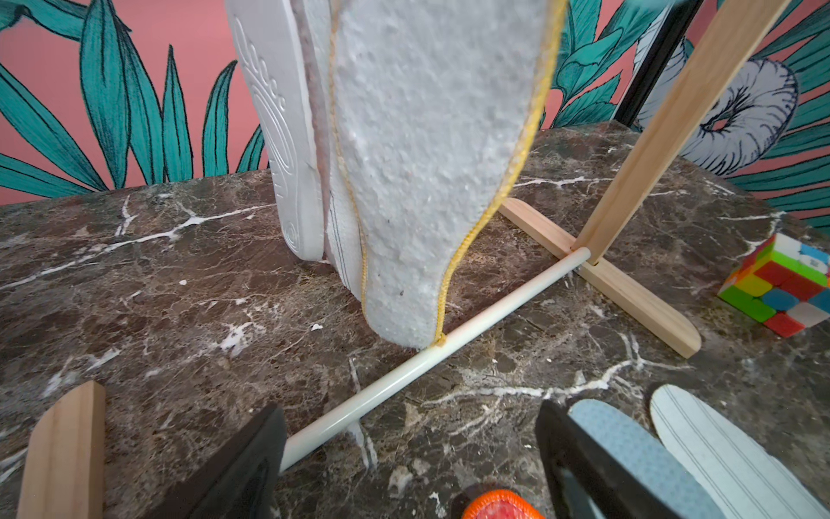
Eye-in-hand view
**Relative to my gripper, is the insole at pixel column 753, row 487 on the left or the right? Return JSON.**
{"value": "right"}

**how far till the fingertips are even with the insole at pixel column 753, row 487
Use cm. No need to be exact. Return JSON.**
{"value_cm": 4}

